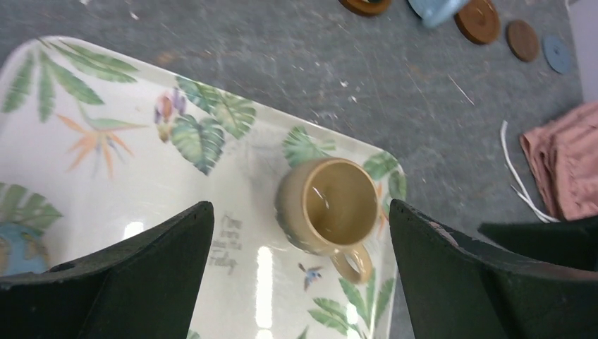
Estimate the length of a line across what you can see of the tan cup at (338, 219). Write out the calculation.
Actual span ≈ 9.6 cm
Edges: (277, 213), (374, 223)
Apparent span = √((374 - 277)² + (223 - 213)²) = 98 px
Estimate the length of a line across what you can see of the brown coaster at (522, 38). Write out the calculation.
Actual span ≈ 8.8 cm
Edges: (514, 20), (531, 60)
Apparent span = √((531 - 514)² + (60 - 20)²) = 43 px
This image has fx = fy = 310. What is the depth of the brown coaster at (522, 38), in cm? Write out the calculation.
Distance from the camera = focal length × actual span / apparent span = 310 × 8.8 / 43 = 63.4 cm
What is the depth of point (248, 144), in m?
0.354
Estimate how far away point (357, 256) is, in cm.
29.5
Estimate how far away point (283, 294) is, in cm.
33.8
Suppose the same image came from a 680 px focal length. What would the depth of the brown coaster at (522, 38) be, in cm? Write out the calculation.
Distance from the camera = focal length × actual span / apparent span = 680 × 8.8 / 43 = 139.2 cm
